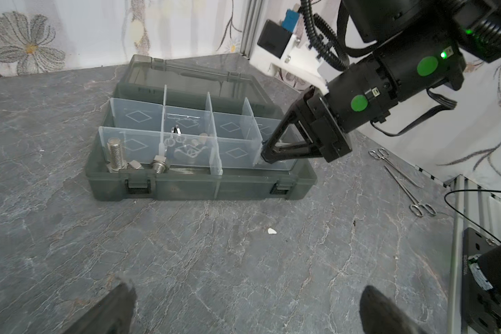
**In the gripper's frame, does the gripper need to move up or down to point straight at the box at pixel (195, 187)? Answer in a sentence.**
For pointing at the box at pixel (195, 187), the required vertical shift in gripper coordinates is down.

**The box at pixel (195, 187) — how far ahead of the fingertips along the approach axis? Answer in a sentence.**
The approach-axis offset between the TCP and the box at pixel (195, 187) is 7.0 inches.

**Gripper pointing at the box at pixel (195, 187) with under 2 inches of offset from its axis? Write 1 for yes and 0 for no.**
0

